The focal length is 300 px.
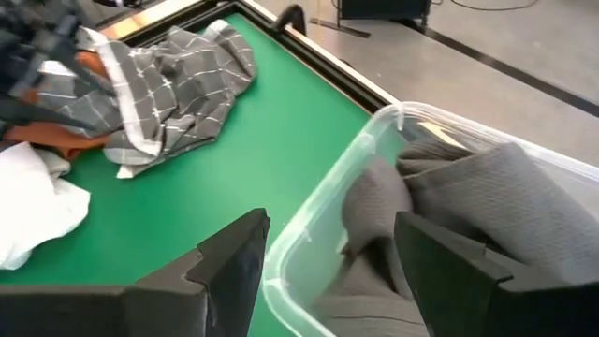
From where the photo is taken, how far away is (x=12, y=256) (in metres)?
0.346

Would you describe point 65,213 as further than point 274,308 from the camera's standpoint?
Yes

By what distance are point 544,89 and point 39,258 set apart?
7.174 ft

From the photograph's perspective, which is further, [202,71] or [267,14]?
[267,14]

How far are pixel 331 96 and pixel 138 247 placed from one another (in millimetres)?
342

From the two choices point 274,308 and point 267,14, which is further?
point 267,14

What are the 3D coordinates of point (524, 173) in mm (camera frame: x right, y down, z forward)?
(135, 2, 182)

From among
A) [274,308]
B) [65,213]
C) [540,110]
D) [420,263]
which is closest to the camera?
[420,263]

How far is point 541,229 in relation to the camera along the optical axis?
7.10 inches

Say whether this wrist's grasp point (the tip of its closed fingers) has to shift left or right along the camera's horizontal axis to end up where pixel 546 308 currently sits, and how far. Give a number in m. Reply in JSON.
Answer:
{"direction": "right", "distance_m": 0.028}

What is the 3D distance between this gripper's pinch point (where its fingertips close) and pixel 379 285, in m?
0.113

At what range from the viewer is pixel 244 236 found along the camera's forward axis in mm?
81

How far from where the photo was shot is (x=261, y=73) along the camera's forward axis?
0.527 m

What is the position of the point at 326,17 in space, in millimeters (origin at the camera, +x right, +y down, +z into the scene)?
(180, -1137, 2256)

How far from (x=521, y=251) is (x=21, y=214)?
0.492m

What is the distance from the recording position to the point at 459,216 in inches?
7.72

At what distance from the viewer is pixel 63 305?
0.036 metres

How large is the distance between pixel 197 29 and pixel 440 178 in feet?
1.946

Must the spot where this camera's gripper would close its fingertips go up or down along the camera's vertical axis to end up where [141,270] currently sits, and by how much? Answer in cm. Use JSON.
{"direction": "down", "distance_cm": 9.8}

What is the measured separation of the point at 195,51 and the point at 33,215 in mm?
291

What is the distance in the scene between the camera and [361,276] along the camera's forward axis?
0.669ft

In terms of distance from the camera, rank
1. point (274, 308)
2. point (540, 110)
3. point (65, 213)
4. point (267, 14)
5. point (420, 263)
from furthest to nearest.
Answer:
1. point (540, 110)
2. point (267, 14)
3. point (65, 213)
4. point (274, 308)
5. point (420, 263)

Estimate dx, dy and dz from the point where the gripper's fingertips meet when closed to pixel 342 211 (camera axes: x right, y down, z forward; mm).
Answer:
(19, 12, 112)

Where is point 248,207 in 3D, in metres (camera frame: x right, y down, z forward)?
(-0.067, 0.047, 0.382)

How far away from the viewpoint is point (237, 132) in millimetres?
455

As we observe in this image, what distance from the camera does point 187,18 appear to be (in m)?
0.637

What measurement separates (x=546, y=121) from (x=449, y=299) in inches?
76.02
